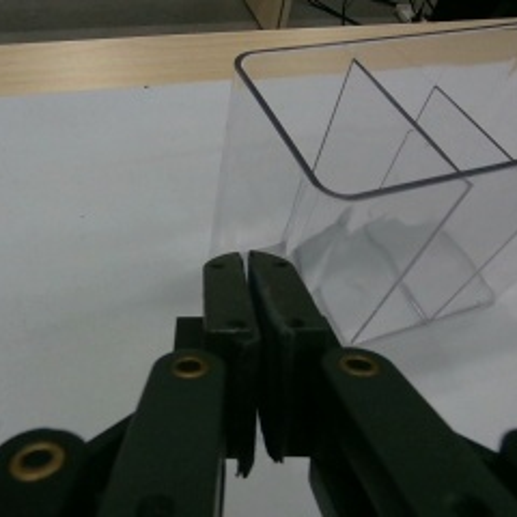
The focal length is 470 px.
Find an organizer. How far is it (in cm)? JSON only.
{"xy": [449, 201], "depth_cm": 12.9}
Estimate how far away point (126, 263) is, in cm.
21.0
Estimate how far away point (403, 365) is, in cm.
19.3
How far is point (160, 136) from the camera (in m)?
0.27
